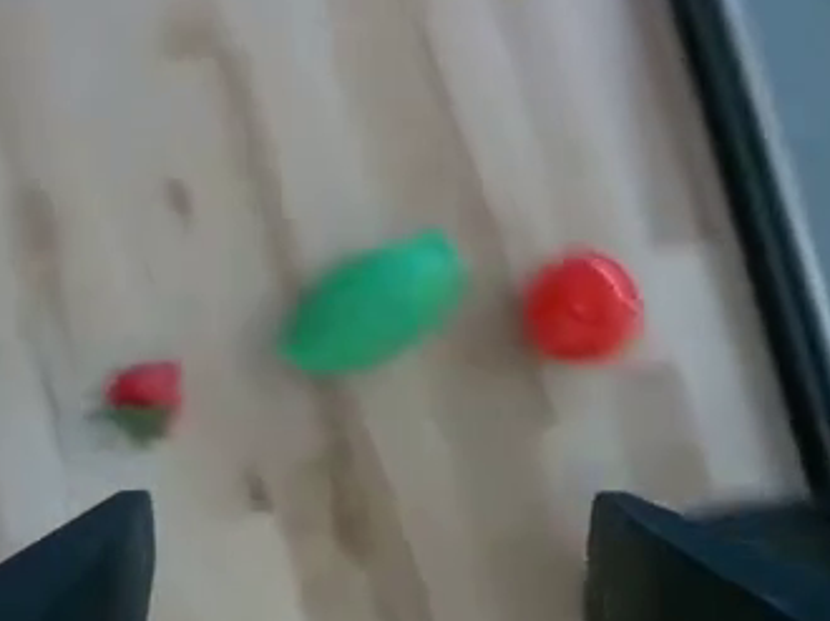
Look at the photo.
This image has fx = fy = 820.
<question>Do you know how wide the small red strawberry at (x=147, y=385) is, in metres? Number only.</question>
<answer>0.033</answer>
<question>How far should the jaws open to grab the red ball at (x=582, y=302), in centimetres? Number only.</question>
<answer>5.3</answer>
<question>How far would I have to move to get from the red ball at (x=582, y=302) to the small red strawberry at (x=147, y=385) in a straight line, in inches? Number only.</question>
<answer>7.9</answer>
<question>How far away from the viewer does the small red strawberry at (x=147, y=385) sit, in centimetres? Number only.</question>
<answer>35.5</answer>
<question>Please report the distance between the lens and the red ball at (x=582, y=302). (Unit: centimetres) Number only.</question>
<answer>37.5</answer>
